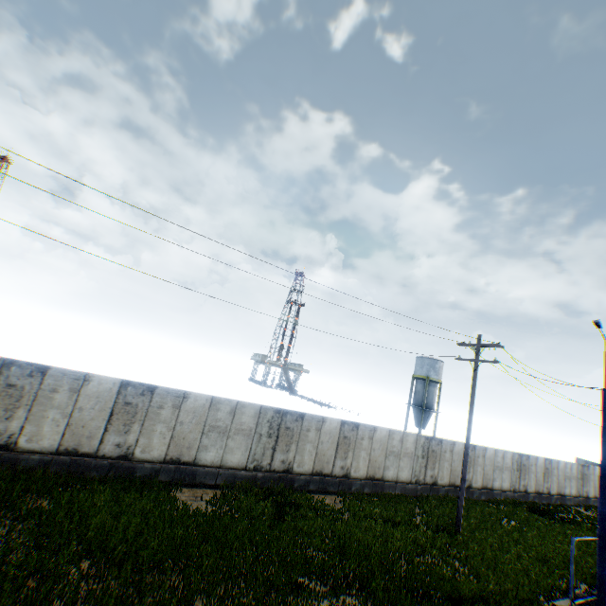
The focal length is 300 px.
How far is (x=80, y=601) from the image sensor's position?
20.0ft

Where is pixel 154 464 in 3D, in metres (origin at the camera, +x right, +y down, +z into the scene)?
(-6.03, 6.57, 12.34)

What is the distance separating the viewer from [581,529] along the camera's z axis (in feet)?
65.2

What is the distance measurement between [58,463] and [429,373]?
1782 inches

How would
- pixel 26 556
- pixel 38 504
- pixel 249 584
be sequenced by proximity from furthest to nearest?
pixel 38 504 > pixel 249 584 > pixel 26 556

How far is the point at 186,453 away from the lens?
12953 millimetres

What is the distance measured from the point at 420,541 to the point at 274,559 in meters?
7.09

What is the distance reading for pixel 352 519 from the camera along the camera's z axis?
12.9 metres

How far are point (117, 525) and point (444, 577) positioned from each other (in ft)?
35.1

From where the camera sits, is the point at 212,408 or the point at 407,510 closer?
the point at 212,408

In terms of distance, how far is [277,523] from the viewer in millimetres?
11039

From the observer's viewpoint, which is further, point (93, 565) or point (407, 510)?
point (407, 510)

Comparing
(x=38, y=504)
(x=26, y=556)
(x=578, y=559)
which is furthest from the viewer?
(x=578, y=559)

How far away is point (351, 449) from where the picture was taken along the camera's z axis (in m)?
17.0

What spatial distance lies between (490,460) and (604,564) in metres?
12.9

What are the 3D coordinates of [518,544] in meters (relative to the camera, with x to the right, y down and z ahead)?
(10.20, 11.46, 14.35)

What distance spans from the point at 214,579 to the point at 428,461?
1609cm

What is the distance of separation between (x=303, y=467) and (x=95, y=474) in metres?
9.05

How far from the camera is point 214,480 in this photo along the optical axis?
13.4 meters

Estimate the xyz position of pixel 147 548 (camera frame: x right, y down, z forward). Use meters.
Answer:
(-4.19, 6.61, 8.16)

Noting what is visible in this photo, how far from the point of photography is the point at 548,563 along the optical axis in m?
13.7

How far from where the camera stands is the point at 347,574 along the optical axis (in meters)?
9.08

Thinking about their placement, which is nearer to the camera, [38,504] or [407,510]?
[38,504]
